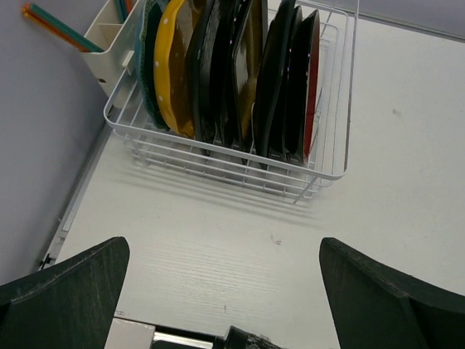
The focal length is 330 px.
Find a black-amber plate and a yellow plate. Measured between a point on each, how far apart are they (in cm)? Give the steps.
Black-amber plate: pixel (304, 54), depth ≈ 35.3 cm
Yellow plate: pixel (179, 18), depth ≈ 35.9 cm
Difference across the image ≈ 14.5 cm
Depth difference = 35.9 − 35.3 = 0.6 cm
Straight-line distance = √(difference across the image² + depth difference²) = √(14.5² + 0.6²) = 14.5 cm
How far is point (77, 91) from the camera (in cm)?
45.4
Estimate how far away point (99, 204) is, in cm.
46.1
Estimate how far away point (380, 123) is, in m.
0.583
